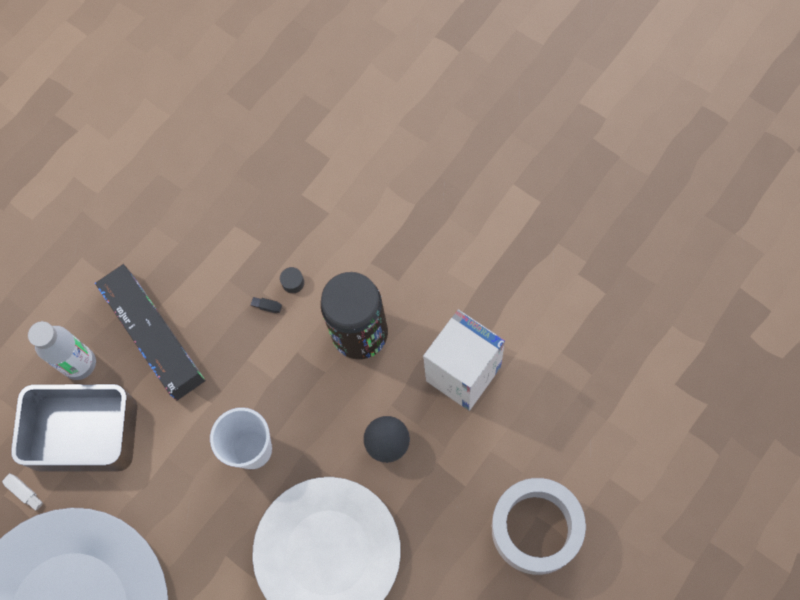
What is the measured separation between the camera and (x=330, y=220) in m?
1.40

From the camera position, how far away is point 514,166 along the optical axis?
141.3 centimetres

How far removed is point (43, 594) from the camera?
125.9 centimetres

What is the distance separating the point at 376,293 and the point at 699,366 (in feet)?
1.39

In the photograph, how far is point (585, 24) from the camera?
1478 mm

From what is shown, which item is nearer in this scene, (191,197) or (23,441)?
(23,441)

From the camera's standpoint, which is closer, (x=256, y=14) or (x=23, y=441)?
(x=23, y=441)

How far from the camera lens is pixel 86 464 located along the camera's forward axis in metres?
1.26

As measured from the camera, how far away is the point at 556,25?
1.48 m

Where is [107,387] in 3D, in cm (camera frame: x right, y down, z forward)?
(-36.0, 10.8, 128.9)

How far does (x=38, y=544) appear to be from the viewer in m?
1.27

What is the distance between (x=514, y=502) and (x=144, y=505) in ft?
1.49

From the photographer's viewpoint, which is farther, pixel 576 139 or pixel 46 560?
pixel 576 139

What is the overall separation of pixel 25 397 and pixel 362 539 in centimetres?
45.4

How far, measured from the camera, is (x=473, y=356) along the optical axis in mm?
1207

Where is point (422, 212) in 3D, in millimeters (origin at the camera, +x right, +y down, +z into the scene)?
(30, -117, 1398)
